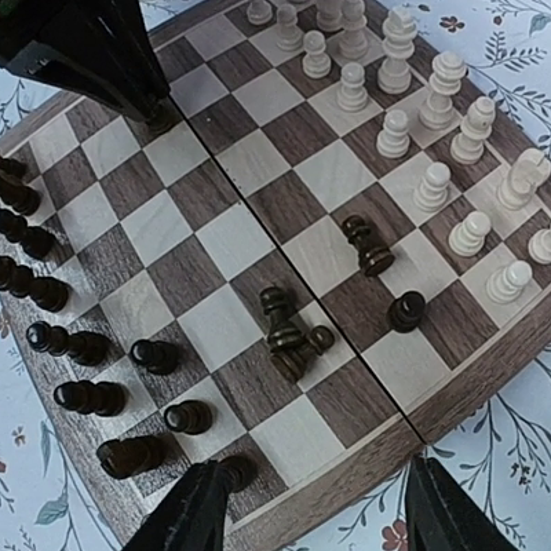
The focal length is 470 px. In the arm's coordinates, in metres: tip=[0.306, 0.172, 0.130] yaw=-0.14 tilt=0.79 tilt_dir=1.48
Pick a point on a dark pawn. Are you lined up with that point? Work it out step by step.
Dark pawn: pixel (86, 397)
Going straight down, the gripper lands at: (324, 446)
Gap right in the image ≈ -0.094 m
Gap up in the image ≈ 0.018 m
Image right, in the arm's axes = (cos(yaw), sin(yaw)) = (cos(-0.14), sin(-0.14)) = (0.990, -0.140)
Image up, in the arm's axes = (-sin(yaw), cos(yaw)) = (0.140, 0.990)
Move = gap right · image right + gap up · image up = -0.094 · (0.990, -0.140) + 0.018 · (0.140, 0.990) = (-0.091, 0.031) m
New position = tip + move = (0.306, 0.172) + (-0.091, 0.031) = (0.215, 0.203) m
Length of the move = √((-0.091)² + 0.031²) = 0.096 m
Lined up (within 0.02 m)? 0.096 ≥ 0.02, so no
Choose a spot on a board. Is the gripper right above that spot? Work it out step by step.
Board: pixel (177, 223)
Going straight down, the gripper lands at: (324, 446)
Gap right in the image ≈ -0.070 m
Gap up in the image ≈ 0.104 m
Image right, in the arm's axes = (cos(yaw), sin(yaw)) = (cos(-0.14), sin(-0.14)) = (0.990, -0.140)
Image up, in the arm's axes = (-sin(yaw), cos(yaw)) = (0.140, 0.990)
Move = gap right · image right + gap up · image up = -0.070 · (0.990, -0.140) + 0.104 · (0.140, 0.990) = (-0.055, 0.113) m
New position = tip + move = (0.306, 0.172) + (-0.055, 0.113) = (0.251, 0.285) m
Length of the move = √((-0.055)² + 0.113²) = 0.126 m
Lined up (within 0.02 m)? 0.126 ≥ 0.02, so no
